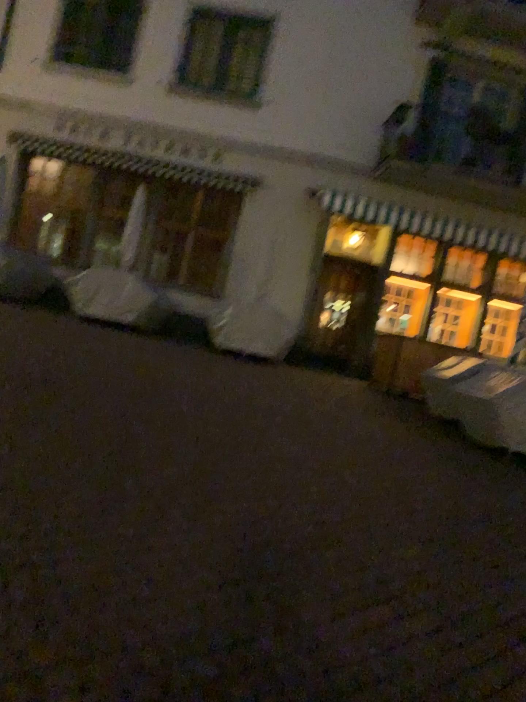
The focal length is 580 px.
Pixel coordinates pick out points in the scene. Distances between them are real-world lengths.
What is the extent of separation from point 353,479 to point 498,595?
1.28 m

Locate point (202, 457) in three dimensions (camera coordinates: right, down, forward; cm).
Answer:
(-39, 75, 382)

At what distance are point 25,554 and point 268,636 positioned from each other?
987 mm

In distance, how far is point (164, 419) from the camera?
4.17 meters

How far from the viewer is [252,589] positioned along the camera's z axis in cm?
243

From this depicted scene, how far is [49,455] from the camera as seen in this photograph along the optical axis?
316 centimetres

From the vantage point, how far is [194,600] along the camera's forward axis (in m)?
2.26

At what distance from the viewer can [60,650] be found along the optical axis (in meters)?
1.83

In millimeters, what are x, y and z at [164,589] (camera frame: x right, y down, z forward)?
(-383, 964, 2285)

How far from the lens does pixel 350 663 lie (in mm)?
2098

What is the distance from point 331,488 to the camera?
12.3 ft

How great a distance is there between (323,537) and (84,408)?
1800 millimetres

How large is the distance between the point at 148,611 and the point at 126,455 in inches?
54.8

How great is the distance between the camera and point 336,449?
4516 mm

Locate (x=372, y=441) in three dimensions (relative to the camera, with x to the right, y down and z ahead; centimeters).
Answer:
(93, 83, 491)

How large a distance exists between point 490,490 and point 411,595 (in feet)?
6.17

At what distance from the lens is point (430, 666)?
2199 mm
